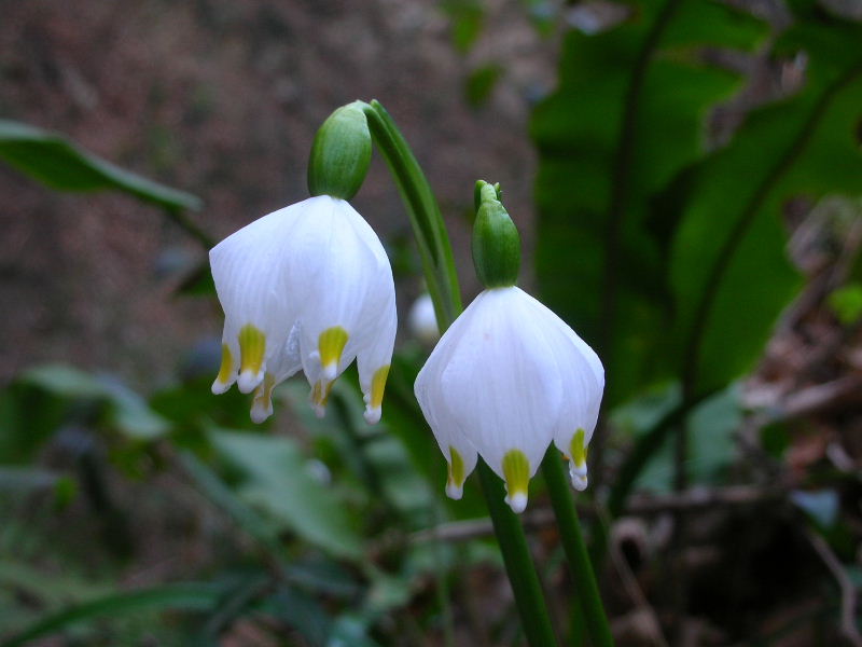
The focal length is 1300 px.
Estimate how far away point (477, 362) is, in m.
0.128
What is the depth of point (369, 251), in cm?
13.0
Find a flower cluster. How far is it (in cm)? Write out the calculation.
Position in the image: (352, 315)
Edges: (233, 234), (592, 435)
Apparent size = sqrt((592 - 233)^2 + (435 - 234)^2) = 411 px
True size: about 4.1 cm
Distance = focal length * true size / apparent size = 1300 * 4.1 / 411 = 13.0 cm
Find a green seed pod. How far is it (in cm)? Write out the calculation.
Position in the image: (495, 239)
Edges: (486, 182), (501, 287)
Apparent size = sqrt((501 - 486)^2 + (287 - 182)^2) = 106 px
True size: about 1.1 cm
Distance = focal length * true size / apparent size = 1300 * 1.1 / 106 = 13.5 cm
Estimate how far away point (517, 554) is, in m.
0.137
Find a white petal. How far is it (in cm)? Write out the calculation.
Position in the image: (574, 389)
Edges: (548, 310), (585, 486)
Apparent size = sqrt((585 - 548)^2 + (486 - 310)^2) = 180 px
True size: about 1.8 cm
Distance = focal length * true size / apparent size = 1300 * 1.8 / 180 = 13.0 cm
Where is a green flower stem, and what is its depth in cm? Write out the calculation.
Position in the image: (420, 215)
Edges: (375, 100), (455, 316)
Apparent size = sqrt((455 - 375)^2 + (316 - 100)^2) = 230 px
True size: about 2.5 cm
Distance = focal length * true size / apparent size = 1300 * 2.5 / 230 = 14.1 cm
